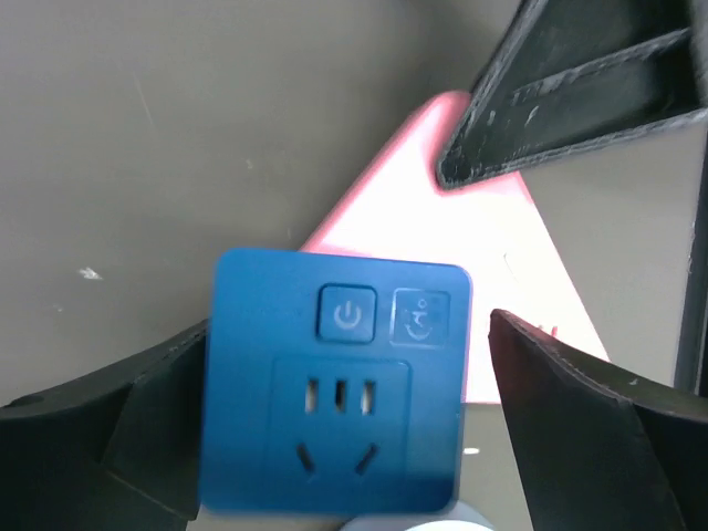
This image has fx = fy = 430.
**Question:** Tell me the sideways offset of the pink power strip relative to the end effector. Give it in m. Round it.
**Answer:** Right: 0.04 m

